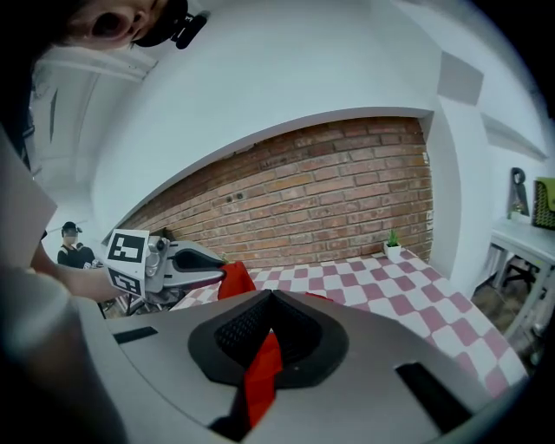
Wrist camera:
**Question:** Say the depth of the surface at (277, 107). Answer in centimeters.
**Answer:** Close to 42.1 centimeters.

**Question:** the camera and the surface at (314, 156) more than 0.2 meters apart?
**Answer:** Yes

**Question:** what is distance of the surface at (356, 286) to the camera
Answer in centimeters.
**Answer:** 43.0 centimeters, roughly.

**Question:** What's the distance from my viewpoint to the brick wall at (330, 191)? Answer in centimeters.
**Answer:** 58.4 centimeters.

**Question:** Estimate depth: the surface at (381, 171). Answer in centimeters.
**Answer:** Depth: 49.6 centimeters.

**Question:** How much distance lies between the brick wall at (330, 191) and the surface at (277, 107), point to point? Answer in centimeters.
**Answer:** It comes to 43.6 centimeters.

